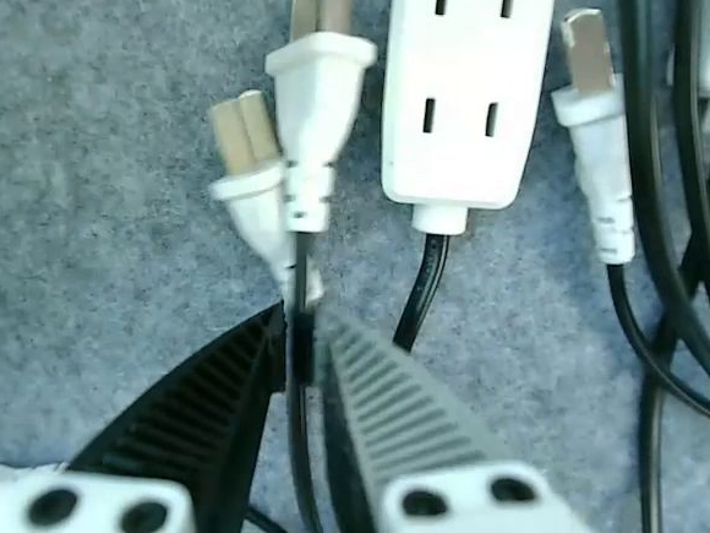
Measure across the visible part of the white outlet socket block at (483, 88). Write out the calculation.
Physical size ≈ 2.9 cm
Edge pixels: (385, 79), (539, 94)
Apparent size = √((539 - 385)² + (94 - 79)²) = 155 px
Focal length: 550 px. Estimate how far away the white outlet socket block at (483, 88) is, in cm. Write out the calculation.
Distance from the camera = focal length · physical size / apparent size = 550 · 2.9 / 155 = 10.3 cm
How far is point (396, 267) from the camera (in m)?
0.136
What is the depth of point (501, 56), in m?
0.101
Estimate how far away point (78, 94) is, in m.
0.132
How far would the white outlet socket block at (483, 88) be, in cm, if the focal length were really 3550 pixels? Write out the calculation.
Distance from the camera = focal length · physical size / apparent size = 3550 · 2.9 / 155 = 66.4 cm
